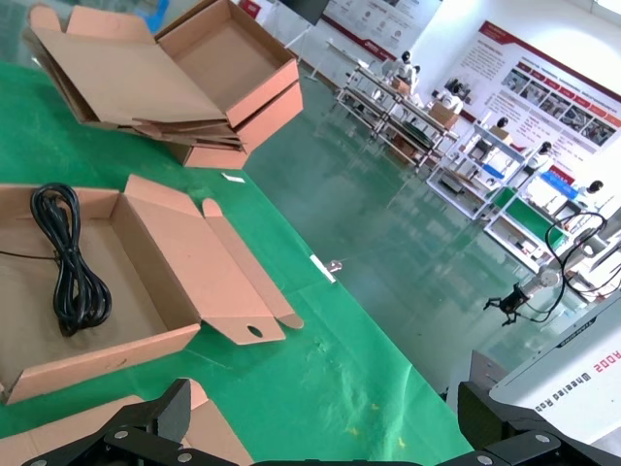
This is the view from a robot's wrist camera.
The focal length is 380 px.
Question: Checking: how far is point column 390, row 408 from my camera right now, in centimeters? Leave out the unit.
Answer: 58.3

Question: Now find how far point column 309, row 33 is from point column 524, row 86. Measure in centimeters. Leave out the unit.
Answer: 357.6

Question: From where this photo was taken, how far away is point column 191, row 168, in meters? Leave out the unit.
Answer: 0.808

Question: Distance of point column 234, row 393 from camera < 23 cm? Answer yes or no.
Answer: no

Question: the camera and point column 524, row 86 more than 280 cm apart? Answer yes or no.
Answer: yes

